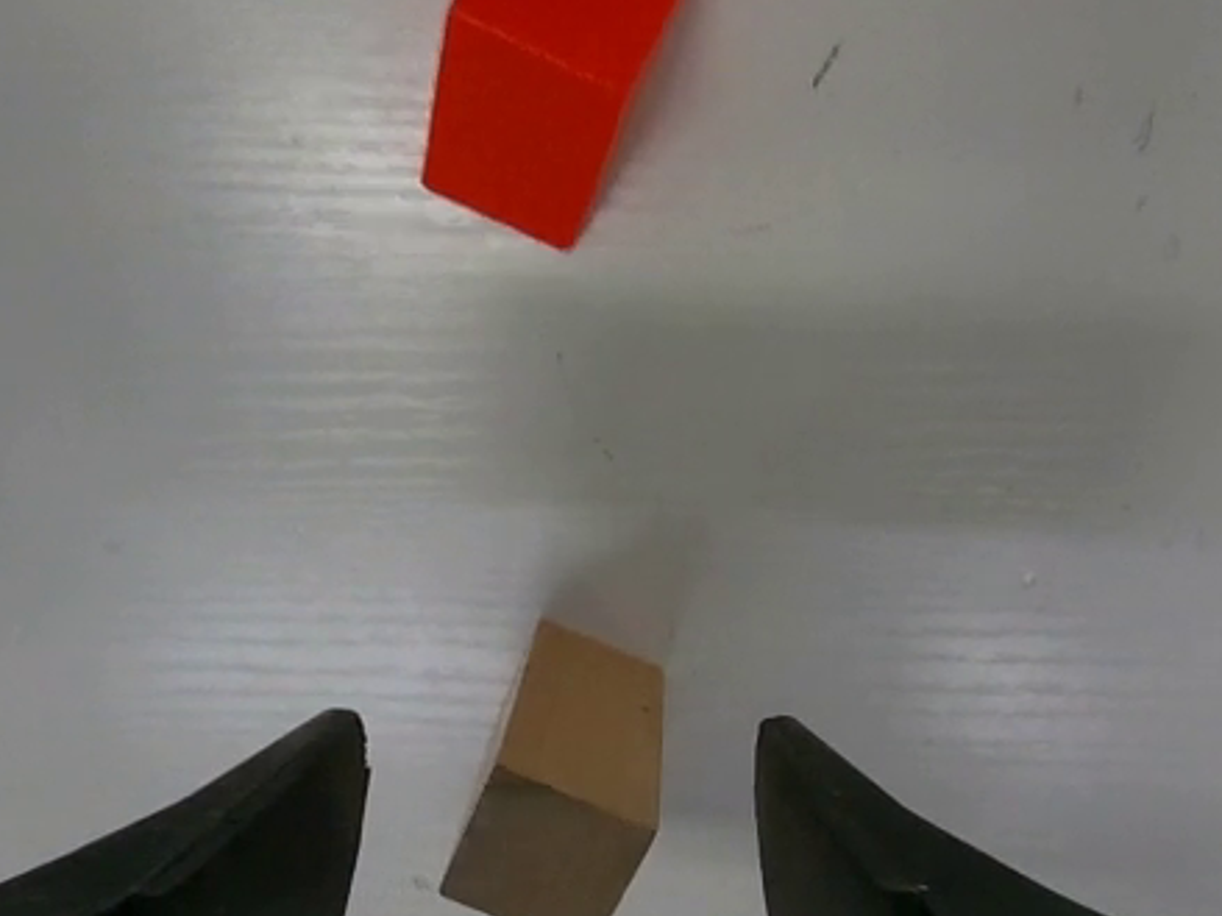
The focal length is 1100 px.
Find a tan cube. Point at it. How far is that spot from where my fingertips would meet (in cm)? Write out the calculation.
Where the fingertips would meet: pixel (555, 739), depth ≈ 14.9 cm
Tan cube: pixel (563, 822), depth ≈ 14.9 cm
Forward = object depth - fingertip depth = 14.9 - 14.9 = 0.0 cm
Right of the fingertips ≈ 0.1 cm
Down from the fingertips ≈ 1.1 cm
Total distance = √(forward² + right² + down²) = √(0.0² + 0.1² + 1.1²) = 1.1 cm
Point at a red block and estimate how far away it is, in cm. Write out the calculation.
Pixel: (558, 20)
Edge pixels: (449, 17), (631, 94)
Size in pixels = √((631 - 449)² + (94 - 17)²) = 198 px
True size ≈ 2.5 cm
Depth = focal length × true size / size in pixels = 1100 × 2.5 / 198 = 13.9 cm
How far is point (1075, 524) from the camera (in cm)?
17.8
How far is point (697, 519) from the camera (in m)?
0.183
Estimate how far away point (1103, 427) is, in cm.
17.1
